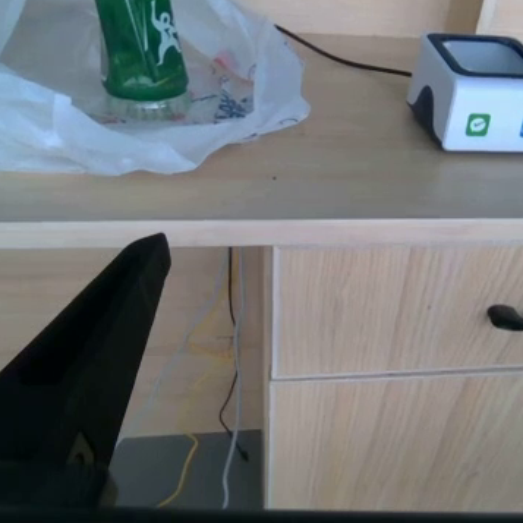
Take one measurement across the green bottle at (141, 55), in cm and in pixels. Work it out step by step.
True size ≈ 5.8 cm
Edges: (104, 59), (180, 52)
Size in pixels = √((180 − 104)² + (59 − 52)²) = 76 px
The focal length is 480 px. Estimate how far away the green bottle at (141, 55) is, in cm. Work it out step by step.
Depth = focal length × true size ÷ size in pixels = 480 × 5.8 ÷ 76 = 36.6 cm
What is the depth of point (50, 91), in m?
0.253
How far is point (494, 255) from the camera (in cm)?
33.8
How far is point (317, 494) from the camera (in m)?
0.496
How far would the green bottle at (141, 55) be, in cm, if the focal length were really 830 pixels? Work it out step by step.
Depth = focal length × true size ÷ size in pixels = 830 × 5.8 ÷ 76 = 63.3 cm
